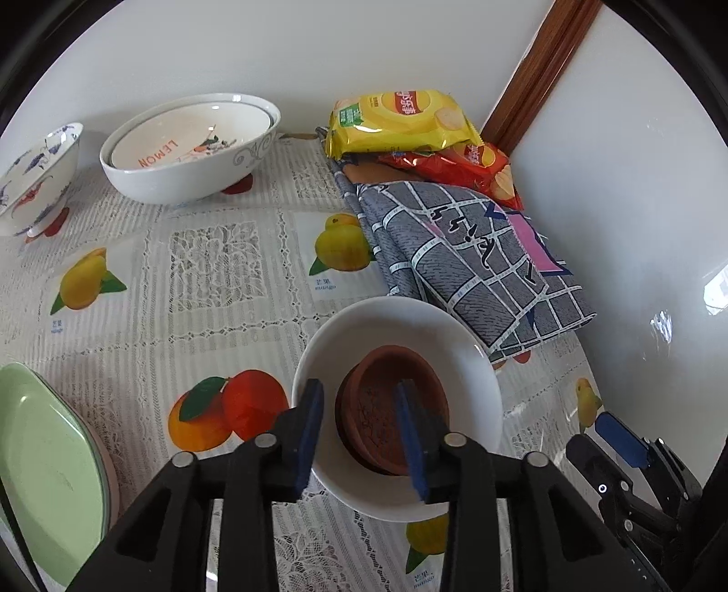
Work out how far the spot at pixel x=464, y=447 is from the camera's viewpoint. 7.3 cm
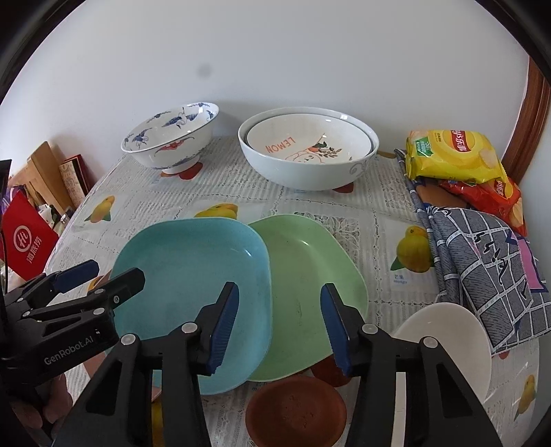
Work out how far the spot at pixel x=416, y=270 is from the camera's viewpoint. 20.6 cm
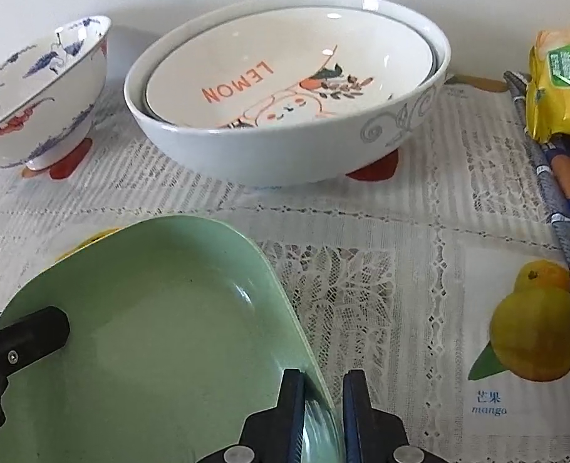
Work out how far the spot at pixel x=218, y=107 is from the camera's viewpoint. 26.7 cm
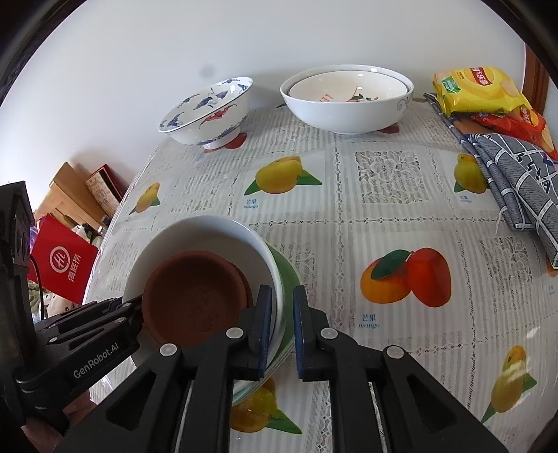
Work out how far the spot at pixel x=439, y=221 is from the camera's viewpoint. 17.1 cm
